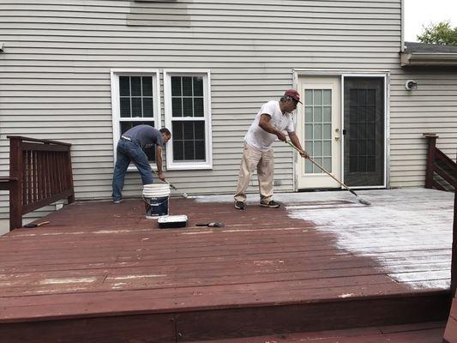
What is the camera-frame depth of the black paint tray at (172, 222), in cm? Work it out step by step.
Edges: (157, 222), (188, 220)
True size across the line of sight ~ 29.5 cm
Size in pixels = sqrt((188 - 157)**2 + (222 - 220)**2) = 31 px
Focal length ~ 400 px
Depth = focal length * true size / size in pixels = 400 * 29.5 / 31 = 380.6 cm
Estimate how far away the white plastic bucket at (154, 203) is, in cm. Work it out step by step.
Edges: (156, 183), (156, 219)
True size across the line of sight ~ 38.5 cm
Size in pixels = 219 - 183 = 36 px
Depth = focal length * true size / size in pixels = 400 * 38.5 / 36 = 427.8 cm
